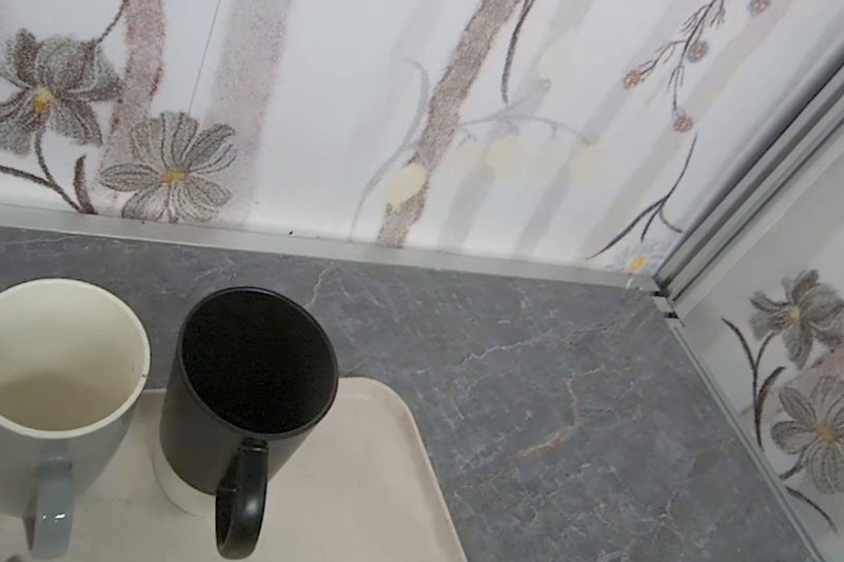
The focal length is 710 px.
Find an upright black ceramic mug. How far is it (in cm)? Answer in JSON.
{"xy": [246, 385], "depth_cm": 40.9}
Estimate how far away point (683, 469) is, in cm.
59.0
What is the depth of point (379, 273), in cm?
59.7
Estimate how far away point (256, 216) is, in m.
0.599
